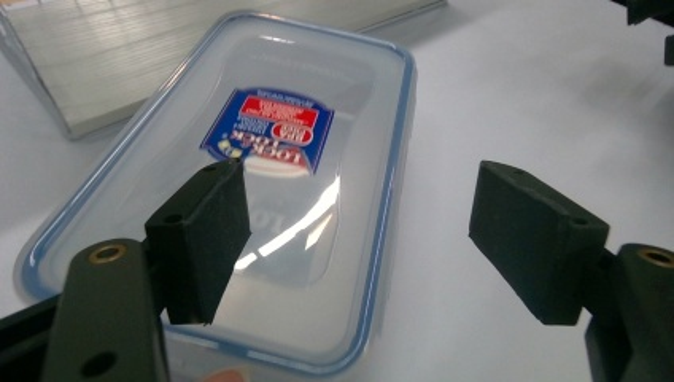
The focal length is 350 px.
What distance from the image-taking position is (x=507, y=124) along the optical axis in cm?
28.8

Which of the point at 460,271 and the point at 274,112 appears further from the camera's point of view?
the point at 460,271

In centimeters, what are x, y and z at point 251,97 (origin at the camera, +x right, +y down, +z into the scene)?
(-4.2, -4.6, 17.0)

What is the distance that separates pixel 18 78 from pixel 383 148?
276 mm

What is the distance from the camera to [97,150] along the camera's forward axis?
0.23m

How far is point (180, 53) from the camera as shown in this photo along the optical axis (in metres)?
0.27

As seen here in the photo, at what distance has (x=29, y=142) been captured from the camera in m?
0.22

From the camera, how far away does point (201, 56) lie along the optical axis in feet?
0.60

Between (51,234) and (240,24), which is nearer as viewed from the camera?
(51,234)

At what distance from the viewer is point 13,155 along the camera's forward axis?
0.21 meters

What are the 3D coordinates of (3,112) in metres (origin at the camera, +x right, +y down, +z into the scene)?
(-0.225, -0.053, 0.232)

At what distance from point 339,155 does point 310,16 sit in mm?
219

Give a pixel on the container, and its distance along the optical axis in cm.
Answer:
(261,182), 14.7 cm

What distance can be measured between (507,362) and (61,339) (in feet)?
0.63

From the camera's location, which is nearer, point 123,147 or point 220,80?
point 123,147

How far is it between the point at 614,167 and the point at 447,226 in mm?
164

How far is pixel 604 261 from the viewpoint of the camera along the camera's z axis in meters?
0.07

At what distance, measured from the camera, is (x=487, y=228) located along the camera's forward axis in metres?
0.10
